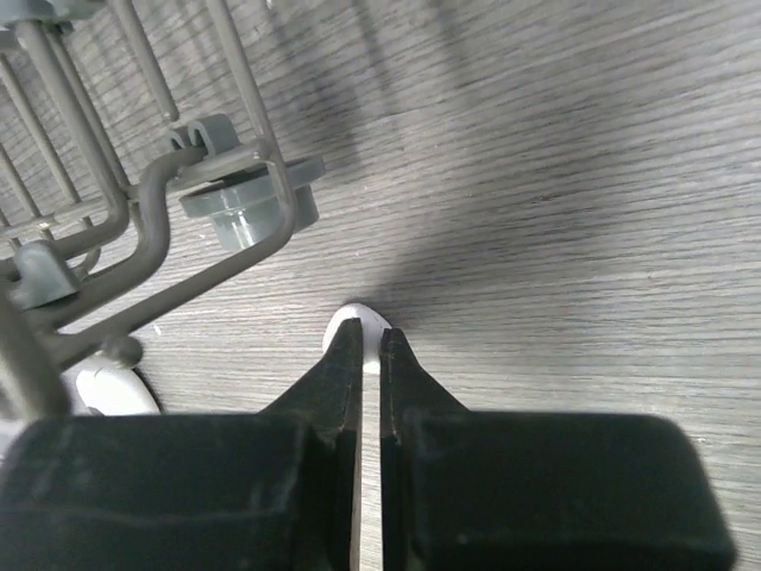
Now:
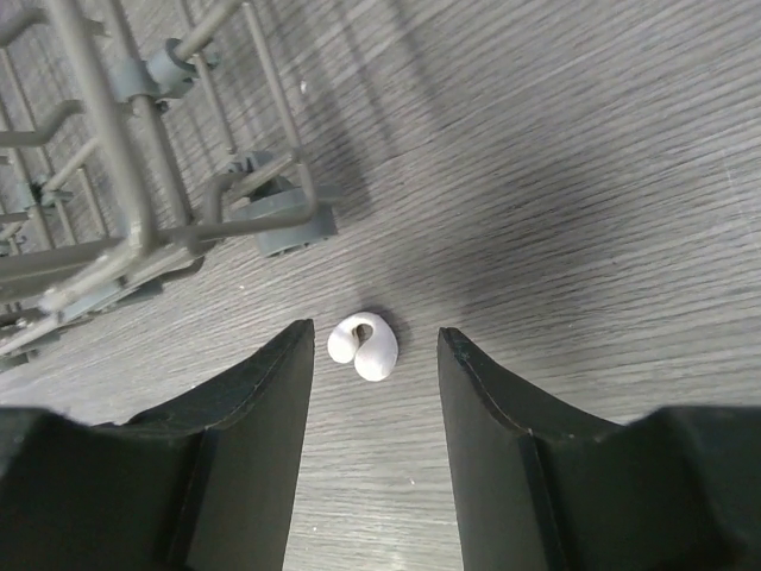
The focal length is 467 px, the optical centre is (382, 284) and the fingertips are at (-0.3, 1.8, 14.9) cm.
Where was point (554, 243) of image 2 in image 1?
[582, 246]
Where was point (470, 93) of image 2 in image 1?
[503, 45]
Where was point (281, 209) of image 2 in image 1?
[246, 207]
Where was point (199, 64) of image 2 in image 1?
out of view
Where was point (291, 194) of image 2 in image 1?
[259, 185]
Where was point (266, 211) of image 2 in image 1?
[228, 208]
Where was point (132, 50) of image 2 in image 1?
out of view
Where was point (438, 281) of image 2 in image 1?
[438, 264]
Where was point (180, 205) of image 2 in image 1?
[107, 177]
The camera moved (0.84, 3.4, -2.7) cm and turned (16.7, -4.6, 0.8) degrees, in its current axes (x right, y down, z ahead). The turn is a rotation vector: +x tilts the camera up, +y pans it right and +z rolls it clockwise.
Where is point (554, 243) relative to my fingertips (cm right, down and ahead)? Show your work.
Match in image 1: (582, 246)
Lens distortion: small
With the camera's turn undone = (582, 246) rotated by (-16.7, 4.6, -0.8) degrees = (633, 382)
Parallax in y = 382 - 243 = 139 px
Pixels from centre = 382 - 284 = 98 px
Depth = (focal length * move down - pixels from centre * move ahead) / parallax = (467 * 3.4 - 98 * (-2.7)) / 139 = (1587.8 - (-264.6)) / 139 = 1852.4 / 139 = 13.3 cm
Right of the camera = (x - centre x) * depth / focal length = (554 - 382) * 13.3 / 467 = 4.9 cm
Down from the camera = (y - centre y) * depth / focal length = (243 - 284) * 13.3 / 467 = -1.2 cm
From the fingertips = (right, down, depth) - fingertips = (4.9, -1.2, 13.3) - (-0.3, 1.8, 14.9) = (5.2, -3.0, -1.6) cm
Between the fingers? no
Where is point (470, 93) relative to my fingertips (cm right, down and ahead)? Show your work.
Match in image 1: (503, 45)
Lens distortion: small
With the camera's turn undone = (503, 45) rotated by (-16.7, 4.6, -0.8) degrees = (528, 193)
Parallax in y = 193 - 93 = 100 px
Pixels from centre = 193 - 284 = -91 px
Depth = (focal length * move down - pixels from centre * move ahead) / parallax = (467 * 3.4 - (-91) * (-2.7)) / 100 = (1587.8 - 245.7) / 100 = 1342.1 / 100 = 13.4 cm
Right of the camera = (x - centre x) * depth / focal length = (470 - 382) * 13.4 / 467 = 2.5 cm
Down from the camera = (y - centre y) * depth / focal length = (93 - 284) * 13.4 / 467 = -5.5 cm
From the fingertips = (right, down, depth) - fingertips = (2.5, -5.5, 13.4) - (-0.3, 1.8, 14.9) = (2.8, -7.3, -1.5) cm
Between the fingers? no
